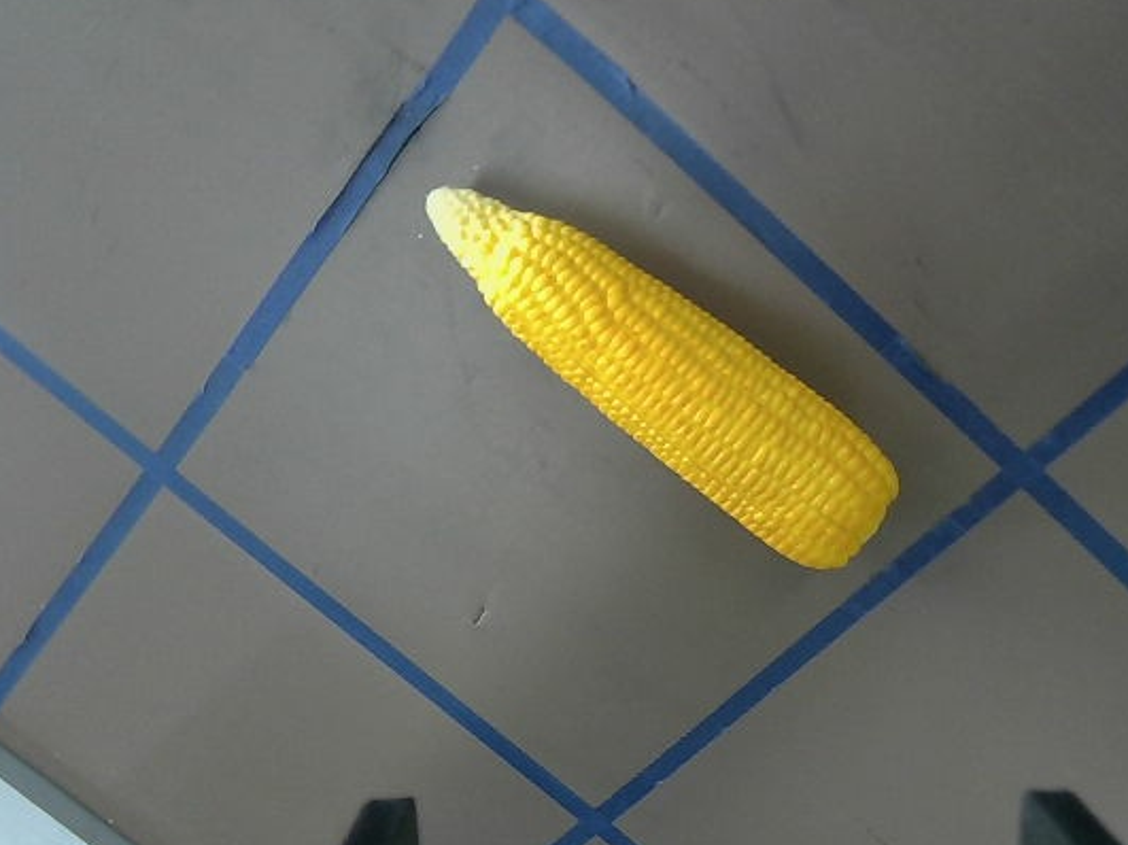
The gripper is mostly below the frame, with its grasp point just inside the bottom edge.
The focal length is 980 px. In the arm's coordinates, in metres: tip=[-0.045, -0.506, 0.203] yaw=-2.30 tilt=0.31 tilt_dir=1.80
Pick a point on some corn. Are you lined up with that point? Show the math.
Corn: at (668, 374)
Going straight down, the gripper lands at: (765, 463)
Error right in the image ≈ -0.032 m
Error up in the image ≈ 0.028 m
Image right, in the arm's axes = (cos(yaw), sin(yaw)) = (cos(-2.30), sin(-2.30)) = (-0.666, -0.746)
Image up, in the arm's axes = (-sin(yaw), cos(yaw)) = (0.746, -0.666)
Move = error right · image right + error up · image up = -0.032 · (-0.666, -0.746) + 0.028 · (0.746, -0.666) = (0.042, 0.005) m
Goal = tip + move = (-0.045, -0.506) + (0.042, 0.005) = (-0.003, -0.501) m
Distance to move = √(0.042² + 0.005²) = 0.042 m
Lined up (within 0.02 m)? 0.042 ≥ 0.02, so no
